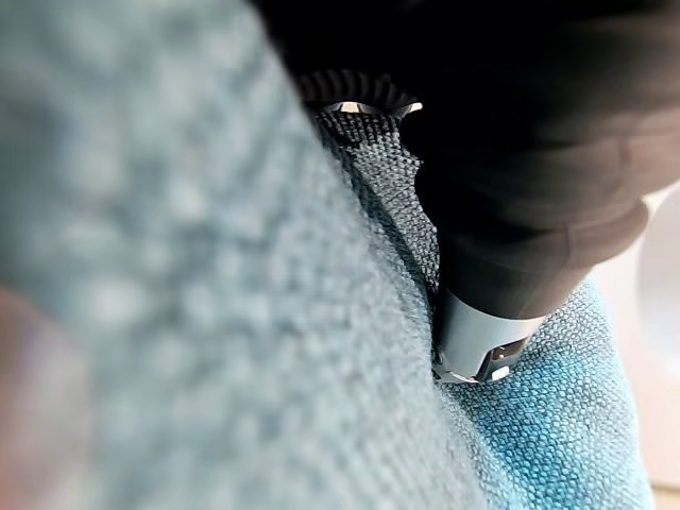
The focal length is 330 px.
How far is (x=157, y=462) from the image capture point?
0.112 feet

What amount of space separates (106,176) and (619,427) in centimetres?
12.8

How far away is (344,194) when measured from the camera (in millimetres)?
70

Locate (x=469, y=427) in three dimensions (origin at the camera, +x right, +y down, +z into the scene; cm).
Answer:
(3.3, 4.2, 9.0)

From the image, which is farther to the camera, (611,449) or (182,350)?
(611,449)

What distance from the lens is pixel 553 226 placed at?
53mm

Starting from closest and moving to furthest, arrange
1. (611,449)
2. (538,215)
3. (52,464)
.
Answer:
(52,464)
(538,215)
(611,449)

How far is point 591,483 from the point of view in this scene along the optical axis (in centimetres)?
8.5

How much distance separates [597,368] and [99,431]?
121 mm

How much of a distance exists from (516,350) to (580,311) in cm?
4.5

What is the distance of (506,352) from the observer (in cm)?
7.7

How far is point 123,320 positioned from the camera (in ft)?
0.12

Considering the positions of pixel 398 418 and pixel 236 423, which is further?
pixel 398 418

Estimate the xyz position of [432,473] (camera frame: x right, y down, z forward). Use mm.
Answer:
(17, 40, 66)

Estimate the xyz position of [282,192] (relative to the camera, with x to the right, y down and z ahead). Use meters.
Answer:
(-0.010, -0.013, 0.051)

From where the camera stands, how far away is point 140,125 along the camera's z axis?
1.47 inches

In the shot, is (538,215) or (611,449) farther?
(611,449)

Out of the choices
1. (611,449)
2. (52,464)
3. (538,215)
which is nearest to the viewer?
(52,464)

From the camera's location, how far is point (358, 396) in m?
0.06

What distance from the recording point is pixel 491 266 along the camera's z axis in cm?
6.1

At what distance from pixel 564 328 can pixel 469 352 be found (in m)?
0.05

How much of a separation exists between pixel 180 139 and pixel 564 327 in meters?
0.11
